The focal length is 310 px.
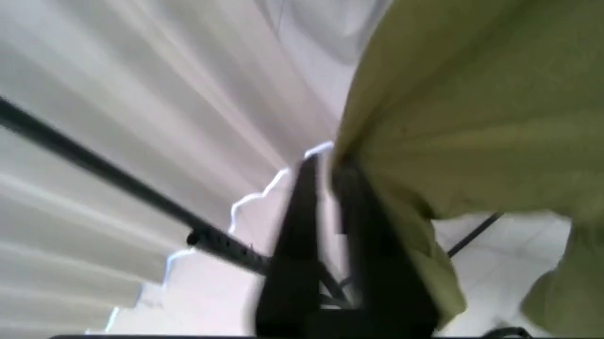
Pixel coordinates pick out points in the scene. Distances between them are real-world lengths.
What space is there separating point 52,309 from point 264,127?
1050 mm

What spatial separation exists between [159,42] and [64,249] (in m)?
0.761

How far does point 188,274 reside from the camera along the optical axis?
1359 mm

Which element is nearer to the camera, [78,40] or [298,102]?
[78,40]

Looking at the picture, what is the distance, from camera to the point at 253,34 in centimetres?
94.2

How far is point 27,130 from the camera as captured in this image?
0.244m

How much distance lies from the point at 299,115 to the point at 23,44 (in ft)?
2.763

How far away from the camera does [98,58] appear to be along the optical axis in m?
0.791

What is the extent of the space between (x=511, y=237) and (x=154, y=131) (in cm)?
118.3

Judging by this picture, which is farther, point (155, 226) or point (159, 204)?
point (155, 226)

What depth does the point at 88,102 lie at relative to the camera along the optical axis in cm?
84.3

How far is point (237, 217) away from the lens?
141.4cm

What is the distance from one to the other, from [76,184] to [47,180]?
7.4 cm

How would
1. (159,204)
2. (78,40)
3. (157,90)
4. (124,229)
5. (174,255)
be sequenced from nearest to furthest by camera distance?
(159,204) < (78,40) < (157,90) < (124,229) < (174,255)

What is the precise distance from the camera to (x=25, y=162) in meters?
0.794

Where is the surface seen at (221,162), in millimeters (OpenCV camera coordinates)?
(-323, -36, 1218)

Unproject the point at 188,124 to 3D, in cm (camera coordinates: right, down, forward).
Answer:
(-39.2, -16.1, 104.2)

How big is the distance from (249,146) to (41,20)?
28.70 inches

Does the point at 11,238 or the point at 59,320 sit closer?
the point at 11,238

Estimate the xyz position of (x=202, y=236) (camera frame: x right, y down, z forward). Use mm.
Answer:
(-142, 94, 433)

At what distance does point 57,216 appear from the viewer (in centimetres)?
95.0

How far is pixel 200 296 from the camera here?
1272 mm

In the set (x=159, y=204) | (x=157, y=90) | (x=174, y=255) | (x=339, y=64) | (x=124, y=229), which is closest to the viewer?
(x=159, y=204)
